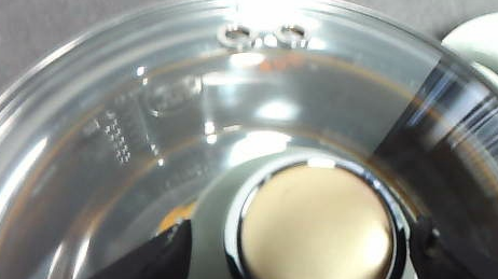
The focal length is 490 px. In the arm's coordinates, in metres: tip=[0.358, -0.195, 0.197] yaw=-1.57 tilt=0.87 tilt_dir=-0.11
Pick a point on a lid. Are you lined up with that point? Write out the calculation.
Lid: at (166, 124)
Where the gripper would land if it went straight down: (302, 234)
Offset right in the image ≈ -0.054 m
Offset up in the image ≈ 0.074 m
Image right, in the arm's axes = (cos(yaw), sin(yaw)) = (cos(-1.57), sin(-1.57)) = (0.001, -1.000)
Image up, in the arm's axes = (-sin(yaw), cos(yaw)) = (1.000, 0.001)
Move = offset right × image right + offset up × image up = -0.054 × (0.001, -1.000) + 0.074 × (1.000, 0.001) = (0.074, 0.054) m
New position = tip + move = (0.358, -0.195) + (0.074, 0.054) = (0.432, -0.141) m
Distance to move = √(0.074² + 0.054²) = 0.092 m
Lined up (within 0.02 m)? 0.092 ≥ 0.02, so no
